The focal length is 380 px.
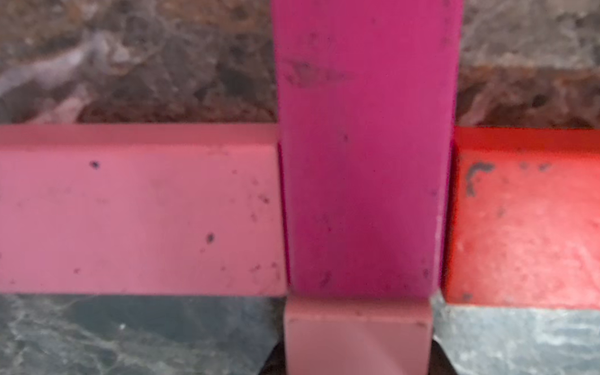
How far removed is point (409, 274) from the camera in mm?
70

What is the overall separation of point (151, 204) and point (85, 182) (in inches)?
0.46

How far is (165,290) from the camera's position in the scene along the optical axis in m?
0.08

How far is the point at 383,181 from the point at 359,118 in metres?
0.01

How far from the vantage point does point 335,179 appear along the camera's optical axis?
6.4cm

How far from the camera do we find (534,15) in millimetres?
61

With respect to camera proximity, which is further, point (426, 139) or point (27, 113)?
point (27, 113)

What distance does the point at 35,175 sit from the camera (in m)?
0.07

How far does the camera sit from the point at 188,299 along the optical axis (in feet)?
0.33

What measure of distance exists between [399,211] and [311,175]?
0.02 metres

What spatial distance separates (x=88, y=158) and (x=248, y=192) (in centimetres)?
2.8

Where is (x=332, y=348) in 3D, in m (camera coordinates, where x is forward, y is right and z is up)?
(0.077, 0.007, -0.029)

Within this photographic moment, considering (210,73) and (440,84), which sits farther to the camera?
(210,73)

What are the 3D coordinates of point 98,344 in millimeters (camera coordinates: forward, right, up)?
(110, -50, -37)

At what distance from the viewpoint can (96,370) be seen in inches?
4.47

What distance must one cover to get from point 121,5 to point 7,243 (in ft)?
0.15

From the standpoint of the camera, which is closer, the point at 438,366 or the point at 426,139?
the point at 426,139

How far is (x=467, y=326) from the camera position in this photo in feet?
0.30

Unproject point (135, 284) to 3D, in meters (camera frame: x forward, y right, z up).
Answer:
(0.080, -0.030, -0.017)

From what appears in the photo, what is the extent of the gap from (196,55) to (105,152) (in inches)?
0.91

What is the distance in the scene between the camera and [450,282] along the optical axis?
2.74 inches
